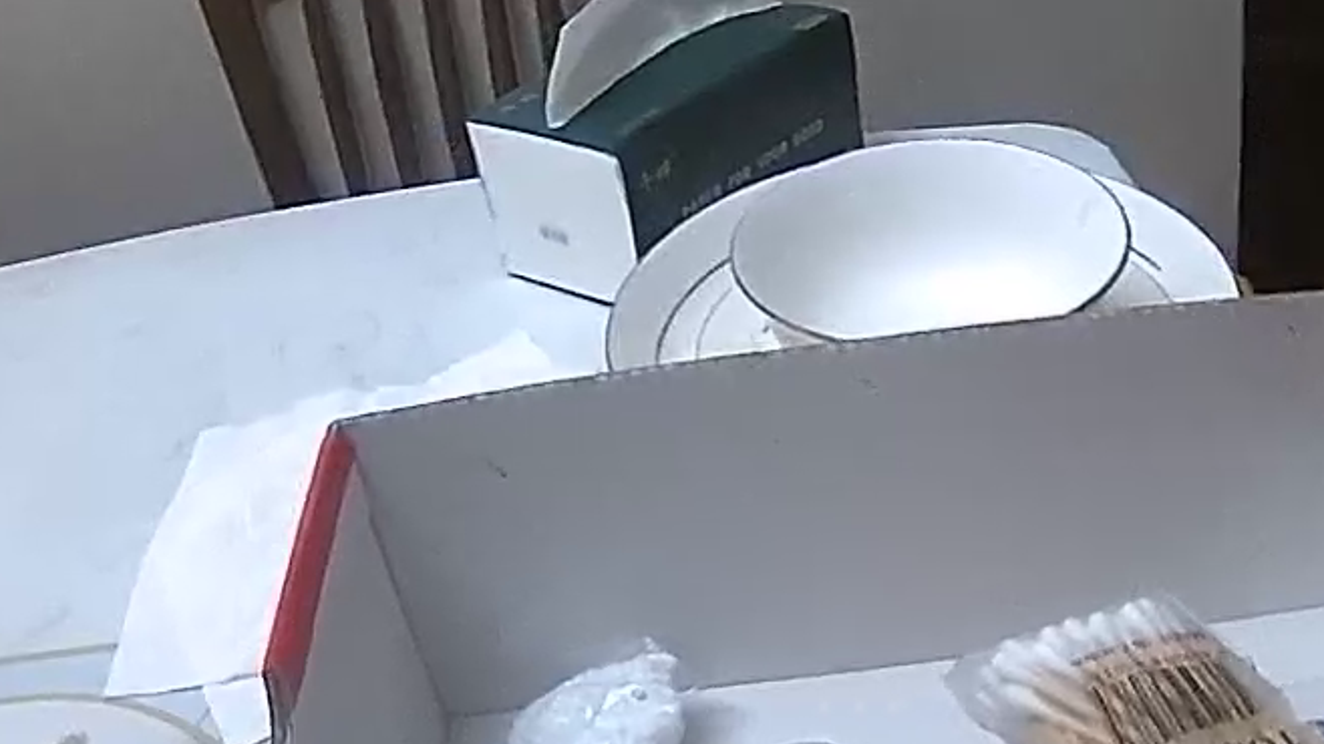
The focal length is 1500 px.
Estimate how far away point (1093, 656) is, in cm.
29.1
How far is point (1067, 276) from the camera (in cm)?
43.4
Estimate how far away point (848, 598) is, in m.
0.40
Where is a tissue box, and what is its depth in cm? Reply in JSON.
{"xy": [753, 97], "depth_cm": 57.9}
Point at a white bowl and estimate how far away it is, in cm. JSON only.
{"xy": [930, 234], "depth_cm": 46.2}
